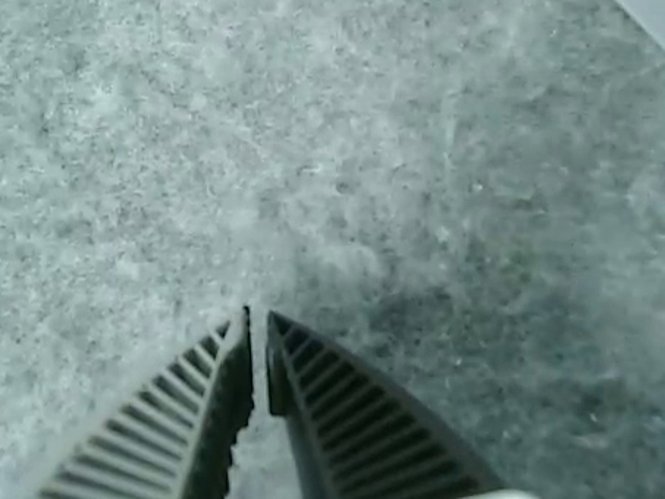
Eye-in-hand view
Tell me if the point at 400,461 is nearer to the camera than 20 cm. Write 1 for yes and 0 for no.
1

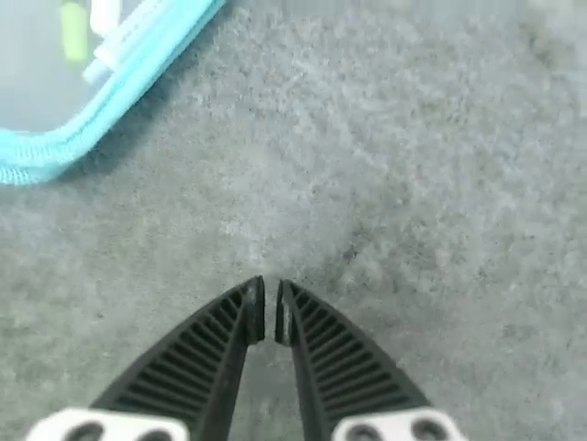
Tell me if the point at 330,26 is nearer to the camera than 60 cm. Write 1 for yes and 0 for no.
1

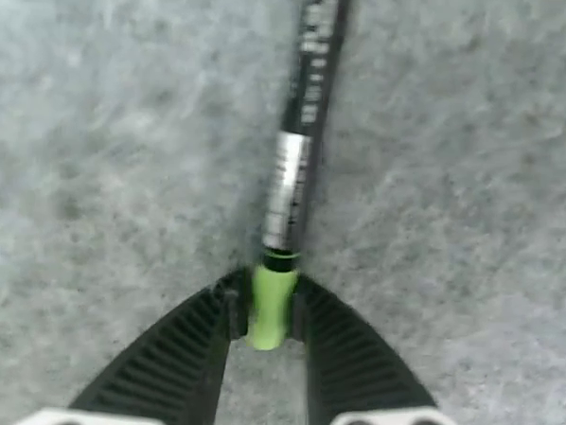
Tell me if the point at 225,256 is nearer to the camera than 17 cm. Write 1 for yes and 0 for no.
1

